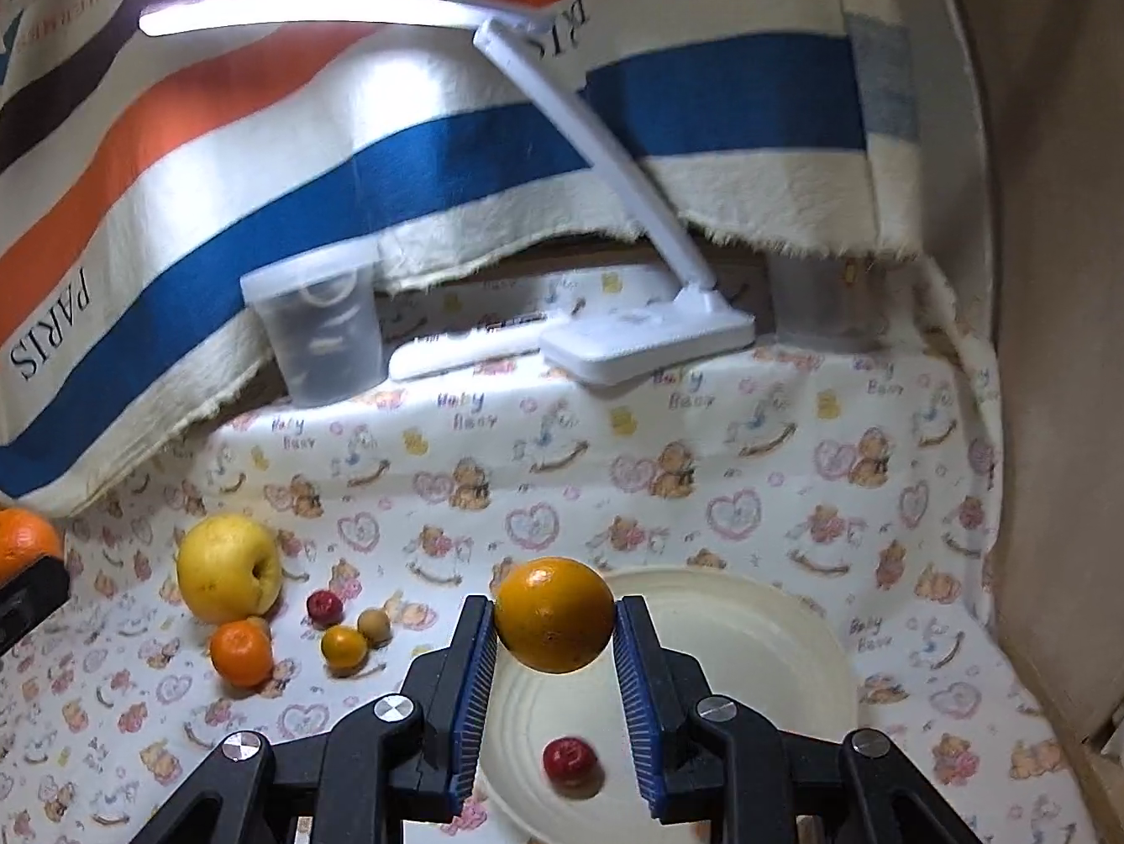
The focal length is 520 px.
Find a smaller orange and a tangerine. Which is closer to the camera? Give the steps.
Smaller orange: pixel (239, 647), depth ≈ 27.9 cm
Tangerine: pixel (552, 609), depth ≈ 10.9 cm
Compare the depths: 10.9 < 27.9
Answer: tangerine
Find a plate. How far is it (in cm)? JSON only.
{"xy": [766, 651], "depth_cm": 26.2}
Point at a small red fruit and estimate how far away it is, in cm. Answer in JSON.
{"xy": [570, 762], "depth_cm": 20.7}
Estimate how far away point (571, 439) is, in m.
0.314
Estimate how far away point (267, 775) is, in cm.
5.9
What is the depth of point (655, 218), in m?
0.281
